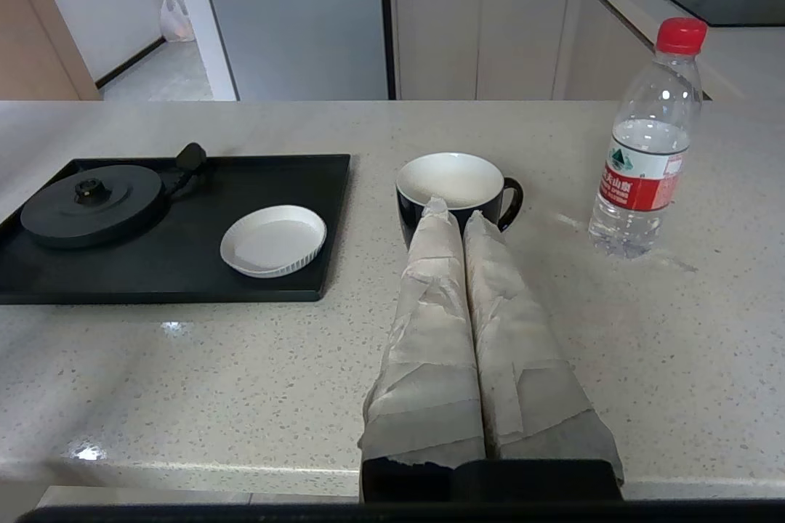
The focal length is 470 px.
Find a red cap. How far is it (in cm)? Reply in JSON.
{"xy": [682, 33], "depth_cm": 32.6}
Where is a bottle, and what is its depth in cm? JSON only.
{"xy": [659, 110], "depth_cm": 35.9}
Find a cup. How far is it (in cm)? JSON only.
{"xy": [456, 176], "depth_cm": 42.4}
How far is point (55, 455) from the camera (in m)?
0.320
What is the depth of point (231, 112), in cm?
68.6
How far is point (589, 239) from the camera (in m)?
0.469
